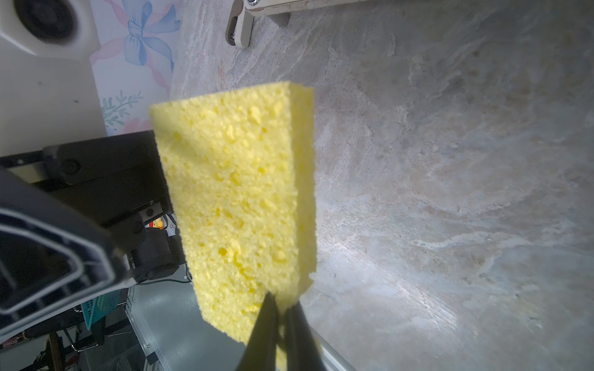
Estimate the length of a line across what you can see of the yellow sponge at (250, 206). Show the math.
Physical size ≈ 7.1 cm
Endpoints: (229, 91), (267, 292)
Apparent size = √((267 − 229)² + (292 − 91)²) = 205 px
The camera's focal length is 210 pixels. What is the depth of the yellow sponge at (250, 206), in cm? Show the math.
Distance from the camera = focal length × physical size / apparent size = 210 × 7.1 / 205 = 7.3 cm
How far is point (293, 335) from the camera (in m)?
0.068
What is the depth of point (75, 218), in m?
0.066
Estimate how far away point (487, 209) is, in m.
0.205
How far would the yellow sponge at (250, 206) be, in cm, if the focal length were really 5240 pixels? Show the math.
Distance from the camera = focal length × physical size / apparent size = 5240 × 7.1 / 205 = 181.5 cm
